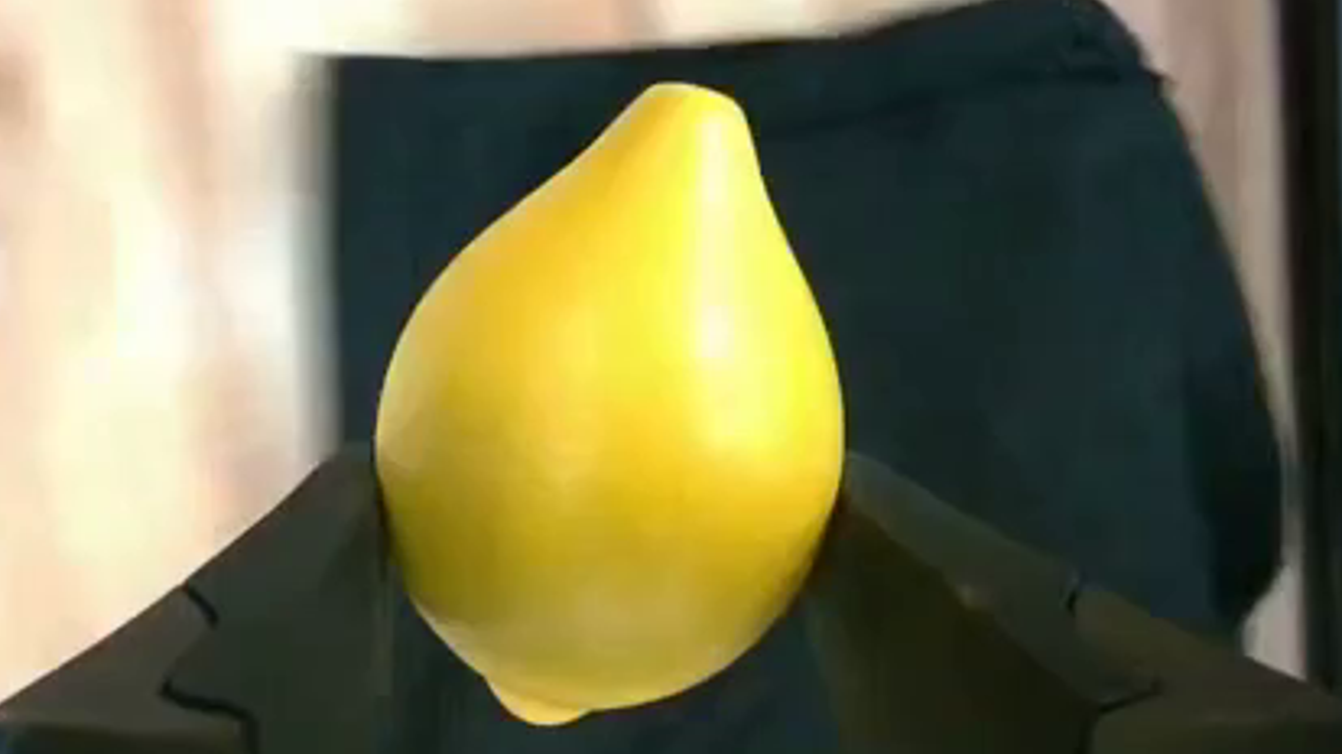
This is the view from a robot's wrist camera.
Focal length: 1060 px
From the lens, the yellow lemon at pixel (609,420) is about 0.080 metres away.
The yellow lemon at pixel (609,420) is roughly 0.040 metres across.
